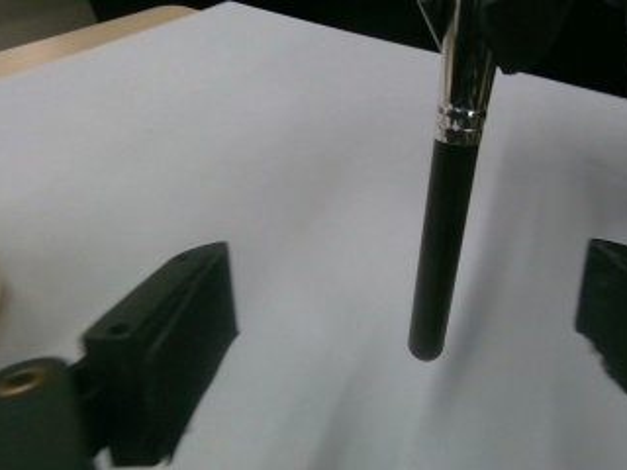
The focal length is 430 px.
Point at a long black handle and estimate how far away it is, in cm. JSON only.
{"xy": [455, 157], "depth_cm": 10.6}
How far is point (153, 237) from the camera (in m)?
0.227
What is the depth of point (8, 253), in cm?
21.0
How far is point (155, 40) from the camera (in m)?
0.423
